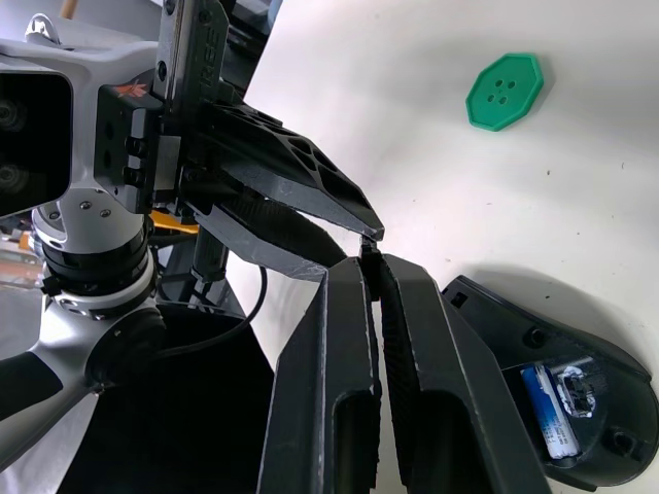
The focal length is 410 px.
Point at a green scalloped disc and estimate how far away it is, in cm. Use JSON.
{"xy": [501, 92], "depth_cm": 23.1}
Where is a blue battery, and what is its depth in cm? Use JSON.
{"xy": [552, 417], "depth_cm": 15.5}
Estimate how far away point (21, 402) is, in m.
0.276
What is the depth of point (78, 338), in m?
0.288
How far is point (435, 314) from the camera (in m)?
0.070
